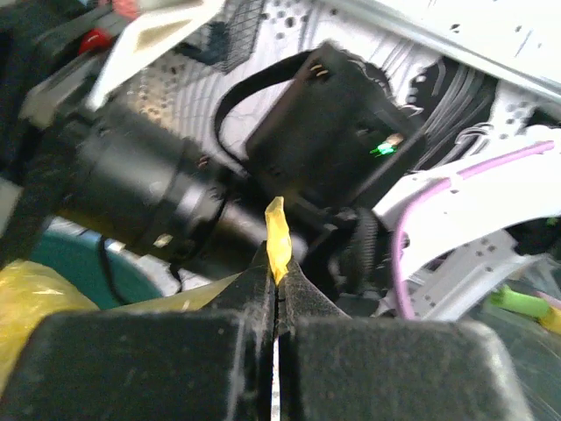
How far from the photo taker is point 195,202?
0.545ft

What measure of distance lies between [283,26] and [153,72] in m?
0.308

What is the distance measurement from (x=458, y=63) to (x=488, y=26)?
63 millimetres

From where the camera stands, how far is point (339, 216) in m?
0.172

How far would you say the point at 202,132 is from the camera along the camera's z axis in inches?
31.21

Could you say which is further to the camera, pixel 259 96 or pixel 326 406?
pixel 259 96

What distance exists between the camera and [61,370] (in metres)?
0.031

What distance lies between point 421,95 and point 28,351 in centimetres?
69.5

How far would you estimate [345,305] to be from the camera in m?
0.180

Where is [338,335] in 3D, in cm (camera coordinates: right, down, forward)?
(0.6, 1.2, 3.3)

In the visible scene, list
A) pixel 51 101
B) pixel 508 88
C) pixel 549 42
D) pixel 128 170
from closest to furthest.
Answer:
pixel 51 101 → pixel 128 170 → pixel 549 42 → pixel 508 88

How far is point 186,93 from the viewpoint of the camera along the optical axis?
74.7cm

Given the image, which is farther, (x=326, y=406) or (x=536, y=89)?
(x=536, y=89)

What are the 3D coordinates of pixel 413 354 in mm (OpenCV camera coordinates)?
(13, 13, 32)

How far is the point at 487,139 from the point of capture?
0.633 m

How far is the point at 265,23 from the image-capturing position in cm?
62.0
